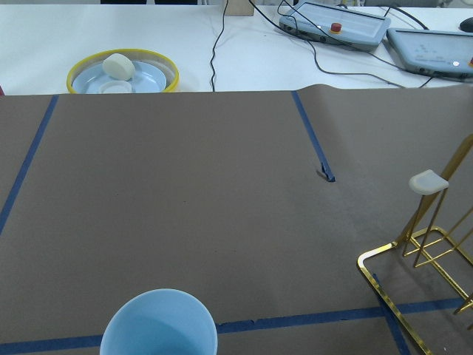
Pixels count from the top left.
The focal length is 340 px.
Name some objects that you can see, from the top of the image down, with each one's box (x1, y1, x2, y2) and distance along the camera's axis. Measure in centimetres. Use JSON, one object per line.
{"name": "light blue electronic device", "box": [279, 2, 390, 51], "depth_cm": 94.6}
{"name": "light blue electronic device", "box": [387, 28, 473, 78], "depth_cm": 86.7}
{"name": "yellow rimmed bowl", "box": [67, 49, 179, 93], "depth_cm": 71.8}
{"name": "white plastic piece", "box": [102, 53, 135, 81], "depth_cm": 69.8}
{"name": "light blue plate", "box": [72, 61, 166, 94], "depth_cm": 75.3}
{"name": "white plastic piece", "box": [99, 81, 132, 94], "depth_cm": 69.4}
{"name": "white plastic piece", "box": [409, 169, 449, 195], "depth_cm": 30.0}
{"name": "light blue cup", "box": [100, 289, 217, 355], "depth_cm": 26.8}

